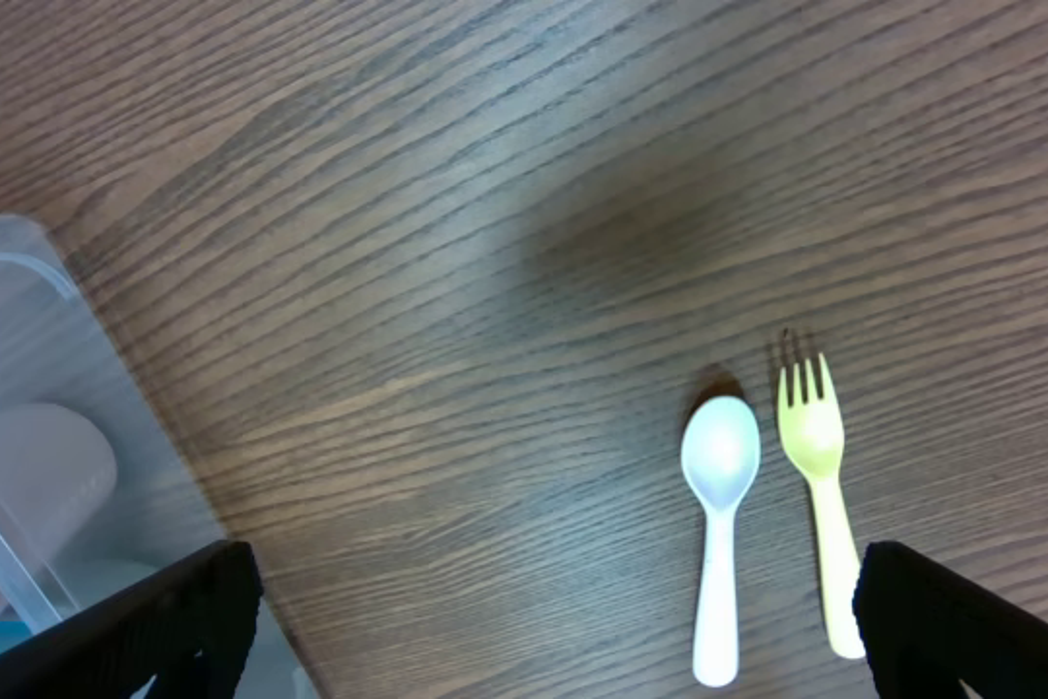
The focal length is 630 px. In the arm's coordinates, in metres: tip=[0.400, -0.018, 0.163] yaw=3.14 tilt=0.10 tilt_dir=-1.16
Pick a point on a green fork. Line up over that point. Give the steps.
Green fork: at (810, 416)
Where the gripper would land: (566, 293)
Error right in the picture ≈ 0.101 m
Error up in the picture ≈ -0.048 m
Picture right, in the arm's axes = (cos(yaw), sin(yaw)) = (cos(3.14), sin(3.14)) = (-1.000, 0.002)
Picture up, in the arm's axes = (-sin(yaw), cos(yaw)) = (-0.002, -1.000)
Move = error right · picture right + error up · picture up = 0.101 · (-1.000, 0.002) + (-0.048) · (-0.002, -1.000) = (-0.101, 0.048) m
Target = tip + move = (0.400, -0.018) + (-0.101, 0.048) = (0.299, 0.030) m
Distance to move = √((-0.101)² + 0.048²) = 0.112 m
Lined up to begin with (within 0.02 m)? 0.112 ≥ 0.02, so no
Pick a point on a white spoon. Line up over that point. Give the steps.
White spoon: at (722, 430)
Where the gripper would land: (566, 293)
Error right in the picture ≈ 0.065 m
Error up in the picture ≈ -0.053 m
Picture right, in the arm's axes = (cos(yaw), sin(yaw)) = (cos(3.14), sin(3.14)) = (-1.000, 0.002)
Picture up, in the arm's axes = (-sin(yaw), cos(yaw)) = (-0.002, -1.000)
Move = error right · picture right + error up · picture up = 0.065 · (-1.000, 0.002) + (-0.053) · (-0.002, -1.000) = (-0.065, 0.053) m
Target = tip + move = (0.400, -0.018) + (-0.065, 0.053) = (0.335, 0.035) m
Distance to move = √((-0.065)² + 0.053²) = 0.084 m
Lined up to begin with (within 0.02 m)? 0.084 ≥ 0.02, so no
